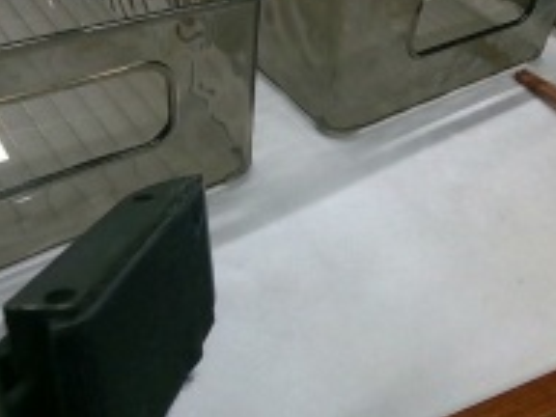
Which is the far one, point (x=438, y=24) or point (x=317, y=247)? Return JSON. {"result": "point (x=438, y=24)"}
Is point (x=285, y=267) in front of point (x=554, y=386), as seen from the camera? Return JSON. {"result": false}
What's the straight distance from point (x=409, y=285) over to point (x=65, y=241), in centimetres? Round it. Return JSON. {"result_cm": 11}
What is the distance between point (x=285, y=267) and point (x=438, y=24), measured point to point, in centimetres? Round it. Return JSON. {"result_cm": 14}
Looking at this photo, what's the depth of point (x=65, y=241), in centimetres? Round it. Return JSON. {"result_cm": 21}
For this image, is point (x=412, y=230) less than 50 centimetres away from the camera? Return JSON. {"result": true}
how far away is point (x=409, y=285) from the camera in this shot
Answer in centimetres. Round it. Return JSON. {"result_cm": 21}
